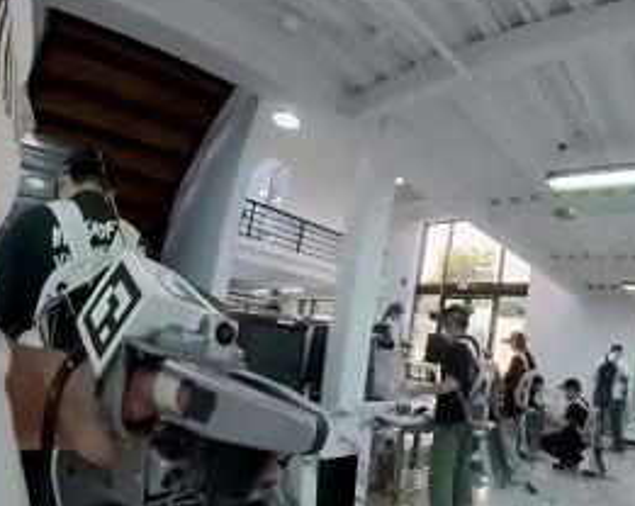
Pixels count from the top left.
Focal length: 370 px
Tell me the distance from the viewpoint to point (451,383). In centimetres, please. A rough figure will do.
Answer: 213 centimetres
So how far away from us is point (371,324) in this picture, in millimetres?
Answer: 2683 millimetres
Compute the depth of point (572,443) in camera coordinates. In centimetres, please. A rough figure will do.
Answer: 318 centimetres
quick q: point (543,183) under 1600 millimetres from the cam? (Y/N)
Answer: N
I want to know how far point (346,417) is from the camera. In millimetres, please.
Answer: 1985 millimetres
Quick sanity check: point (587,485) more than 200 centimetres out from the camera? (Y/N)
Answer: Y
